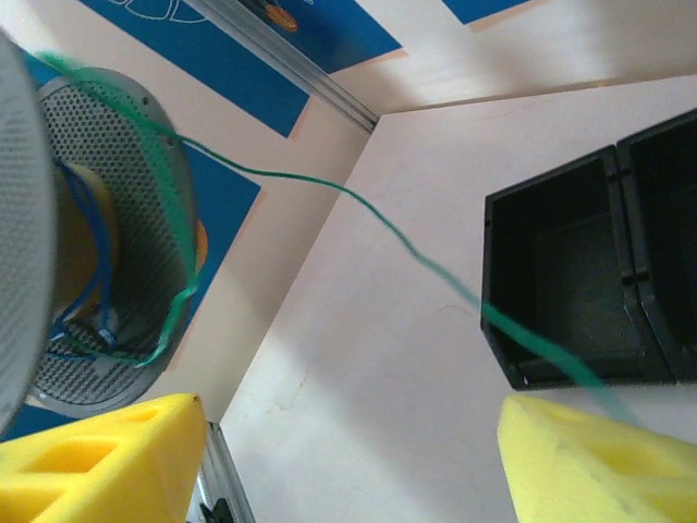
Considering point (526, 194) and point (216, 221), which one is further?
point (216, 221)

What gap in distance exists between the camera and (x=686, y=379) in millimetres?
279

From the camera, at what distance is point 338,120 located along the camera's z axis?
89.2cm

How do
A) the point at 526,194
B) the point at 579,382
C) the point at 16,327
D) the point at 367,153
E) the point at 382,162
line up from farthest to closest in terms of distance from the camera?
the point at 367,153 > the point at 382,162 > the point at 526,194 > the point at 579,382 > the point at 16,327

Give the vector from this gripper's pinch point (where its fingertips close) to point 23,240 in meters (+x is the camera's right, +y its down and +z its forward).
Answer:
(-0.114, -0.041, 0.054)

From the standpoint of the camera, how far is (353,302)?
26.25 inches

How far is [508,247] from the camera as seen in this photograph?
0.412m

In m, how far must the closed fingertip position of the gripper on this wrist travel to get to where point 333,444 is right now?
0.515

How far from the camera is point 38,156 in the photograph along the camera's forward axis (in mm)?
145

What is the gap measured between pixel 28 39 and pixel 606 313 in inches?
33.22

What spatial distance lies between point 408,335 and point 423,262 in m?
0.103

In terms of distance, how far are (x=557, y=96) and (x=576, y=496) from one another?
1.815ft

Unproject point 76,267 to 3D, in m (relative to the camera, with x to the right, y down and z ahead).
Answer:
(-0.124, 0.003, 0.196)

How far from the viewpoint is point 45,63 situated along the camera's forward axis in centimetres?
65.5

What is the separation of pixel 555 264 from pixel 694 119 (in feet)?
0.538

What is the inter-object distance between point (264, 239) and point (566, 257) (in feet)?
1.967

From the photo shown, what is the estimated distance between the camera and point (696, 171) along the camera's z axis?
33.9cm

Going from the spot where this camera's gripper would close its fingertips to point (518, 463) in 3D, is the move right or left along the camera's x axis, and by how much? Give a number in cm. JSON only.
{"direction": "right", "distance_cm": 3.3}

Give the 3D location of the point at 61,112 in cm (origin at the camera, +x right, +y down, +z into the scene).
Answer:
(-15.3, -8.0, 22.7)

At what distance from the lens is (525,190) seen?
1.296ft

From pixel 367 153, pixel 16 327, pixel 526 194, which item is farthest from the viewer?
pixel 367 153

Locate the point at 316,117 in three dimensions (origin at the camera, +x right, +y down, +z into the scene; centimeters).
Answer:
(-6.1, -29.3, 86.9)

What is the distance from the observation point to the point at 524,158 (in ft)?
1.689

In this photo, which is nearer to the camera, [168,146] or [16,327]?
[16,327]

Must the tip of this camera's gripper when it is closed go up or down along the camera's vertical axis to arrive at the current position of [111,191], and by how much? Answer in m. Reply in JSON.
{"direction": "up", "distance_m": 0.068}

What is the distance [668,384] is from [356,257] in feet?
1.537

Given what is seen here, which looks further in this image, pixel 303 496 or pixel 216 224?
pixel 216 224
